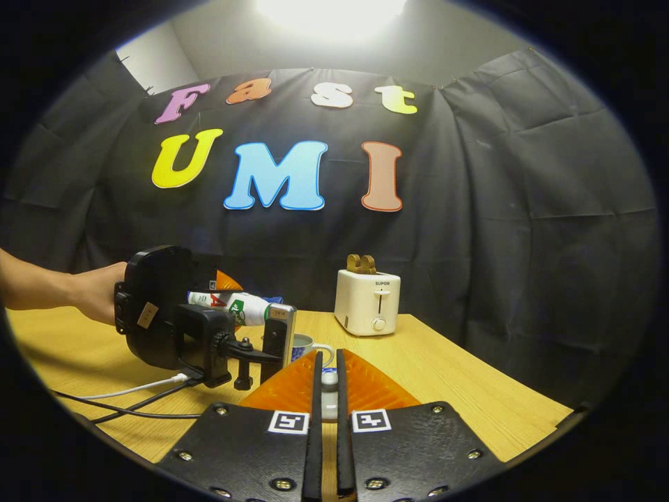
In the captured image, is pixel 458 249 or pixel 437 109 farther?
pixel 437 109

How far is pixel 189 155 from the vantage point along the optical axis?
69.5 centimetres

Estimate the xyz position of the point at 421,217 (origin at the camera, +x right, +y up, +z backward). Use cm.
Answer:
(32.0, 14.2, -76.7)

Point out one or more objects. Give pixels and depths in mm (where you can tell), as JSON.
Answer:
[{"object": "cream toaster", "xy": [366, 303], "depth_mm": 495}, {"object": "small teapot lid", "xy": [329, 380]}, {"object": "bottle", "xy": [231, 307]}]

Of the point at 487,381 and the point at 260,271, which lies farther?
the point at 260,271

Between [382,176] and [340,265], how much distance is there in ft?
1.327

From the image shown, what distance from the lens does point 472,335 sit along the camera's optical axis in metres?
0.535

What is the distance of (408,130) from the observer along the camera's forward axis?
0.785 meters

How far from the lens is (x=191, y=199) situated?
2.318 feet

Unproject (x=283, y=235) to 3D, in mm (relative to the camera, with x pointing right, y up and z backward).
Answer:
(-173, 61, -737)

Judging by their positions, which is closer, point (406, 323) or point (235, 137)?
point (406, 323)

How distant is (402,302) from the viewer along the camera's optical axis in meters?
0.748

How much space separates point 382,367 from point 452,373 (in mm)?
126

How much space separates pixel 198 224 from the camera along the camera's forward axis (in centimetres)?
71.0

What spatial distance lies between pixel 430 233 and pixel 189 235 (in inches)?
35.00

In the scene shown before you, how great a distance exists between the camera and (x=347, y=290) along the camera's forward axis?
55.8 centimetres

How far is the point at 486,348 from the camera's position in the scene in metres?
0.473

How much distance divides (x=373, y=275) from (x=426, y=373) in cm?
29.7
